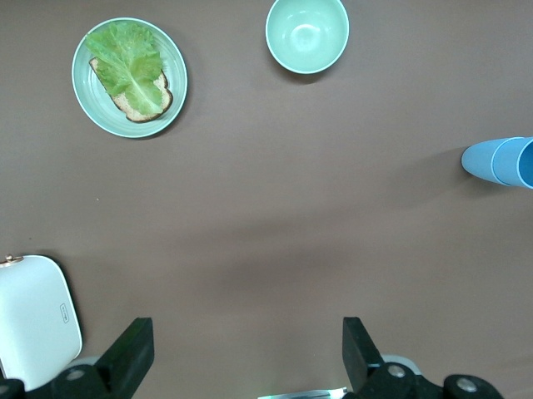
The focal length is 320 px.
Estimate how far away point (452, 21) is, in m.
0.566
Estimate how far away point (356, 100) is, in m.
0.589
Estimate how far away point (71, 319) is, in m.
0.637
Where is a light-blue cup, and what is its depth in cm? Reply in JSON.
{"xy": [513, 157], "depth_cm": 47.4}
